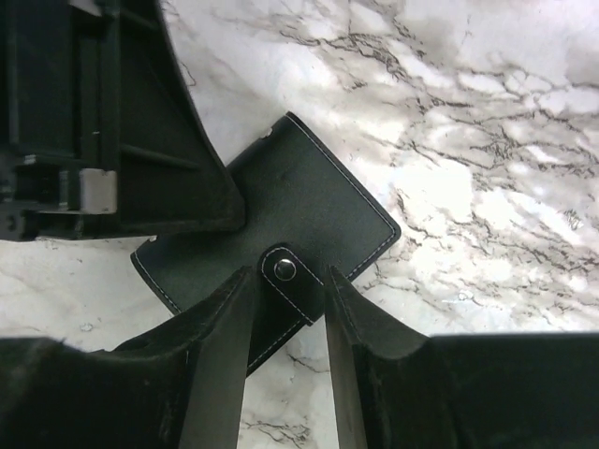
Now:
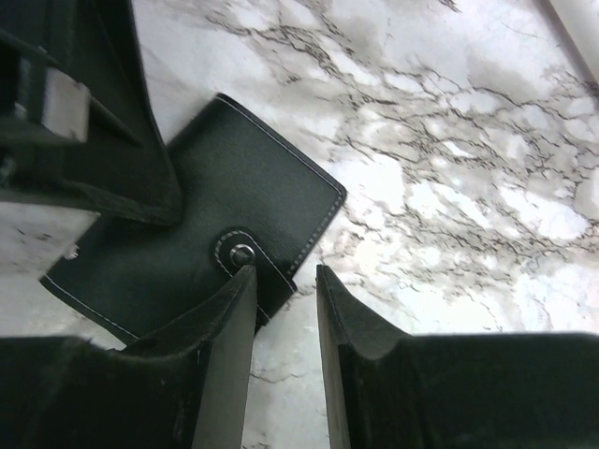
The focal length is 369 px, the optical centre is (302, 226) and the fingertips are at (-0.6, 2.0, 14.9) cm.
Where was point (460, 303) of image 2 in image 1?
[533, 324]
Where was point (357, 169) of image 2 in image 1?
[419, 174]
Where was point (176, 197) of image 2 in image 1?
[238, 206]
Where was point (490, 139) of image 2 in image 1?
[591, 143]
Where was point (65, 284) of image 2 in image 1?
[146, 264]
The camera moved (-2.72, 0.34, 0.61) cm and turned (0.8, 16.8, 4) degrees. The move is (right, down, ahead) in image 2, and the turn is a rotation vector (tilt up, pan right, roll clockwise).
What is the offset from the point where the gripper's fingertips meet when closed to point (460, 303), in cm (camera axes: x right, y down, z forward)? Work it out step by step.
Match in image 1: (533, 324)
Lens distortion: small
Without the rotation = (533, 324) rotated by (-0.8, -16.8, -4) degrees = (409, 306)
Parallax in x = 409 - 460 = -51 px
Pixels from centre = 409 - 302 = 107 px
Depth = (focal length * move right - pixels from centre * move ahead) / parallax = (369 * (-2.72) - 107 * 0.61) / (-51) = (-1003.68 - 65.27) / (-51) = -1068.95 / (-51) = 21.0 cm
Right of the camera = (x - centre x) * depth / focal length = (460 - 302) * 21.0 / 369 = 9.0 cm
Down from the camera = (y - centre y) * depth / focal length = (303 - 226) * 21.0 / 369 = 4.4 cm
From the fingertips = (right, down, depth) - fingertips = (9.0, 4.4, 21.0) - (-0.6, 2.0, 14.9) = (9.6, 2.4, 6.1) cm
Would closing now pinch that exact spot? no
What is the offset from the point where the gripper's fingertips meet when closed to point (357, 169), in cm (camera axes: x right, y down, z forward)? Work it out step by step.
Match in image 1: (419, 174)
Lens distortion: small
Without the rotation = (419, 174) rotated by (-0.8, -16.8, -4) degrees = (304, 178)
Parallax in x = 304 - 357 = -53 px
Pixels from centre = 304 - 302 = 2 px
Depth = (focal length * move right - pixels from centre * move ahead) / parallax = (369 * (-2.72) - 2 * 0.61) / (-53) = (-1003.68 - 1.22) / (-53) = -1004.9 / (-53) = 19.0 cm
Right of the camera = (x - centre x) * depth / focal length = (357 - 302) * 19.0 / 369 = 2.8 cm
Down from the camera = (y - centre y) * depth / focal length = (169 - 226) * 19.0 / 369 = -2.9 cm
From the fingertips = (right, down, depth) - fingertips = (2.8, -2.9, 19.0) - (-0.6, 2.0, 14.9) = (3.4, -4.9, 4.1) cm
Would closing now pinch that exact spot? no
